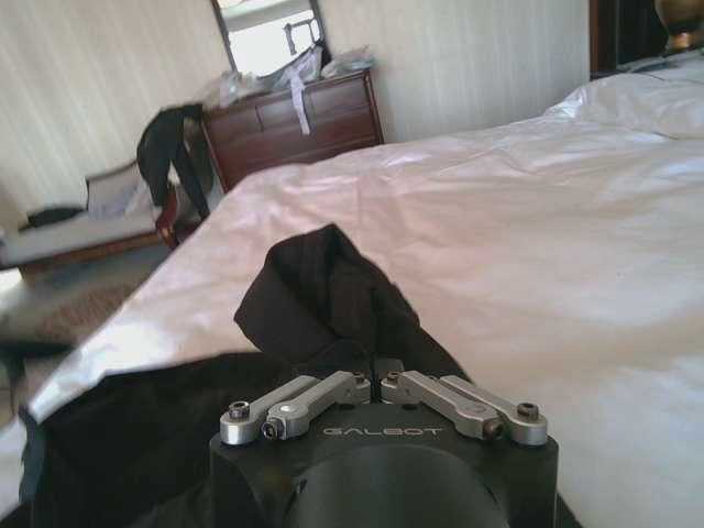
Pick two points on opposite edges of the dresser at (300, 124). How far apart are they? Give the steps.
Actual size ≈ 115.0 cm
Edge pixels: (211, 152), (374, 102)
Apparent size = sqrt((374 - 211)^2 + (152 - 102)^2) = 170 px
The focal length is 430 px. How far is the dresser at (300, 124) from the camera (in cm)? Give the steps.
Depth = focal length * actual size / apparent size = 430 * 115.0 / 170 = 290.9 cm
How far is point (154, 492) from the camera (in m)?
0.297
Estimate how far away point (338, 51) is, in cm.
311.4
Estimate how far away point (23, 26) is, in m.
3.073
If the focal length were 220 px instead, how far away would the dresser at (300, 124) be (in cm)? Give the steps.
Depth = focal length * actual size / apparent size = 220 * 115.0 / 170 = 148.8 cm
